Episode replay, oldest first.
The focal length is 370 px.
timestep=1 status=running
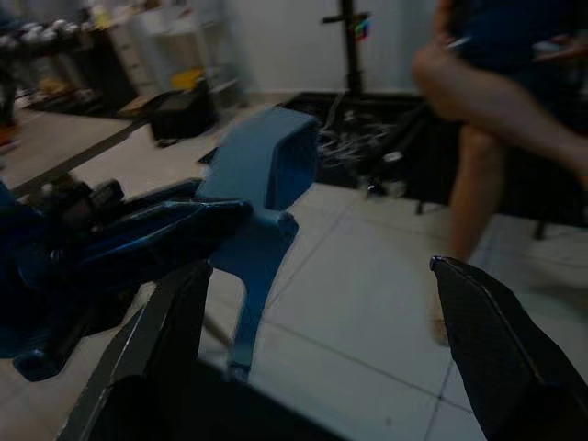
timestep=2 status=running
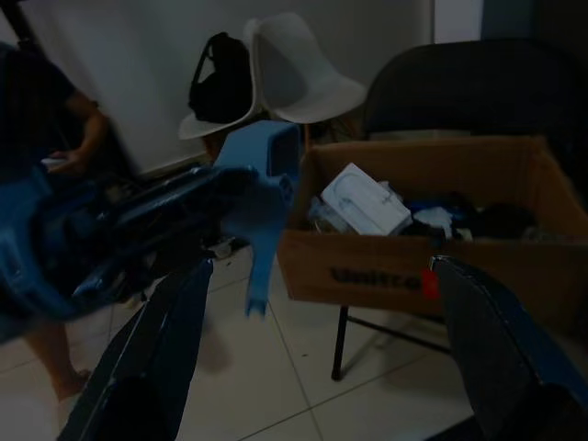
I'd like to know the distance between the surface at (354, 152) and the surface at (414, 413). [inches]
23.0 in
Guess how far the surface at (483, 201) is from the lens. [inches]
29.2 in
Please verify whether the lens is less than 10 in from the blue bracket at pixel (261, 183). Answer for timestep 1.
Yes
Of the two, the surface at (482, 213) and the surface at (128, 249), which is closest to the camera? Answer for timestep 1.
The surface at (128, 249)
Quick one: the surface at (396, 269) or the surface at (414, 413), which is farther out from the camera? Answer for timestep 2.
The surface at (414, 413)
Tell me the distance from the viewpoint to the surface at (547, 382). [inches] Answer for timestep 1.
2.5 in
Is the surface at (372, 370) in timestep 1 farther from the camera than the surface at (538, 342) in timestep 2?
Yes
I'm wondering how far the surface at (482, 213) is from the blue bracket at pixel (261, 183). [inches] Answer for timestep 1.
33.6 in
